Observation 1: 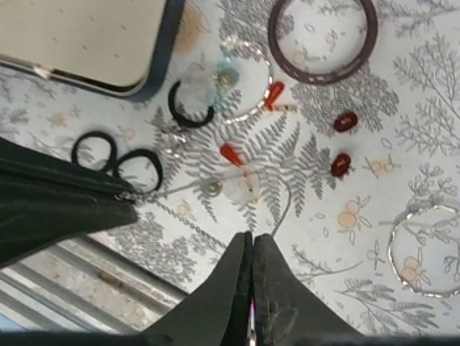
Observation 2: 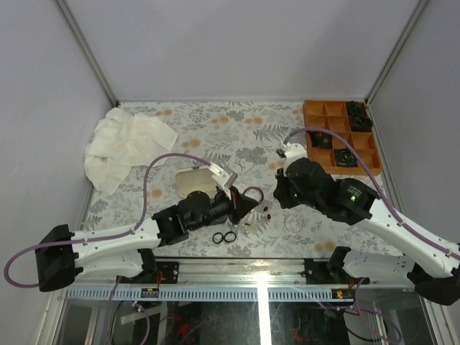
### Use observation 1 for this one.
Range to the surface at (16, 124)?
436 millimetres

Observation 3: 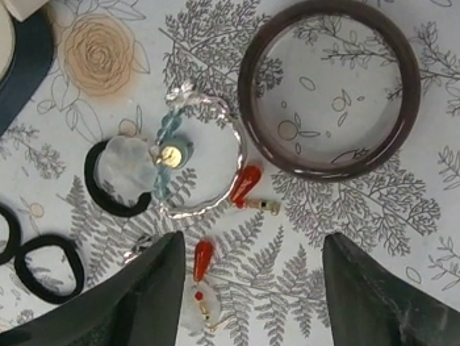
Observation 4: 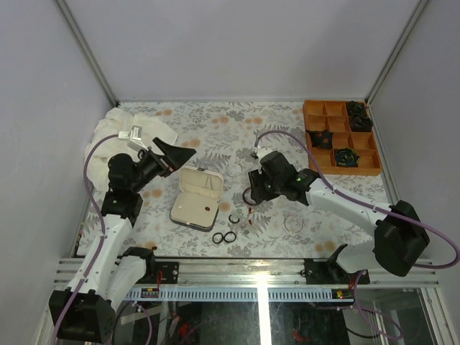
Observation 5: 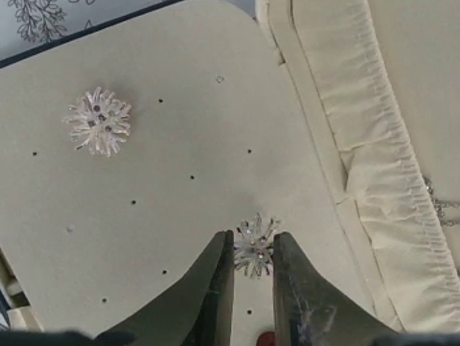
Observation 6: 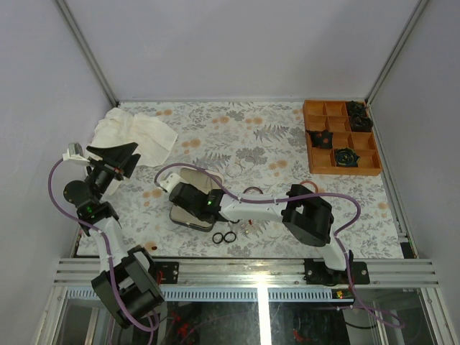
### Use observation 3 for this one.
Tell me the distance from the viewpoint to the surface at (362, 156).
221 millimetres

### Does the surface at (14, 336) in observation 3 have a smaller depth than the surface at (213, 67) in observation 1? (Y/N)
Y

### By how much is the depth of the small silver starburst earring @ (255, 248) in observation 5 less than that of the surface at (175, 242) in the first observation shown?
237 millimetres

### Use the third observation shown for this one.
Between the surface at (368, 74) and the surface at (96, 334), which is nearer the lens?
The surface at (96, 334)

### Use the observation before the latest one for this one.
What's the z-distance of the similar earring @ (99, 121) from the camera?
155 millimetres

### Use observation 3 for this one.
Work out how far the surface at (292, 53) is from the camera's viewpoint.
225 millimetres

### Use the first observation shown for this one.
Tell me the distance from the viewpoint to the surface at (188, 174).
399 millimetres

